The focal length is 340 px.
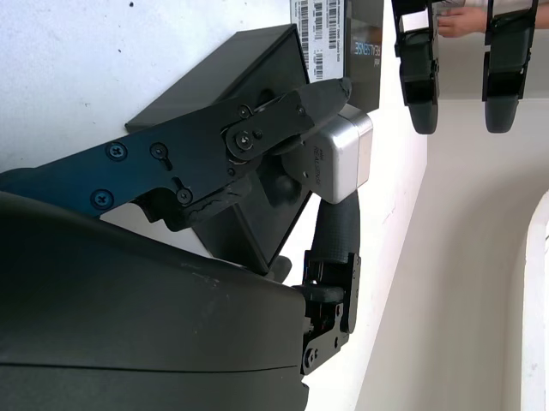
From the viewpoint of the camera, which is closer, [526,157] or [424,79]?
[424,79]

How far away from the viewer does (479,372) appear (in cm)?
92.1

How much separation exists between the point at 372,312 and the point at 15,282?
651 mm

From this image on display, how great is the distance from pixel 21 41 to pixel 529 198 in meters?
1.424

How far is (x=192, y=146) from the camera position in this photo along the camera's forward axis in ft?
0.269

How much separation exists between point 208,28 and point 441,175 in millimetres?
1359

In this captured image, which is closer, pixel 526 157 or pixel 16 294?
pixel 16 294

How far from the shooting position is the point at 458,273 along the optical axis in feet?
3.600

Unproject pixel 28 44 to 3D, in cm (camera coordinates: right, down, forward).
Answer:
(-7.8, -5.0, 10.3)

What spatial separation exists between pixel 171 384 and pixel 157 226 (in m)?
0.101

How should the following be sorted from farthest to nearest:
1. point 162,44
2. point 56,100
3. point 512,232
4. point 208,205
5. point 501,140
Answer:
point 501,140
point 512,232
point 162,44
point 56,100
point 208,205

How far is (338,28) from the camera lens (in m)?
0.216

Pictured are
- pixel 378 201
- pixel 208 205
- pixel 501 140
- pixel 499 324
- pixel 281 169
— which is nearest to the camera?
pixel 208 205

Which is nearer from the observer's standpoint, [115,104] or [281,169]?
[115,104]

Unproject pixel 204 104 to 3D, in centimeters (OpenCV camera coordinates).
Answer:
(-2.8, -3.7, 12.3)

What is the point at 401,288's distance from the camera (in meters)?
1.090

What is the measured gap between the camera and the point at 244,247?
163mm

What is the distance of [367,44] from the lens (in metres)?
0.253

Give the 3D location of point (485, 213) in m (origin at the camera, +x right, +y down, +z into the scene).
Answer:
(0.725, 0.027, 1.194)

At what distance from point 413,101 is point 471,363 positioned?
959 mm

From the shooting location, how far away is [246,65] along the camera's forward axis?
140 millimetres

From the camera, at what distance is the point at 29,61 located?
104 millimetres

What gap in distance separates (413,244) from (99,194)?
123.2 cm
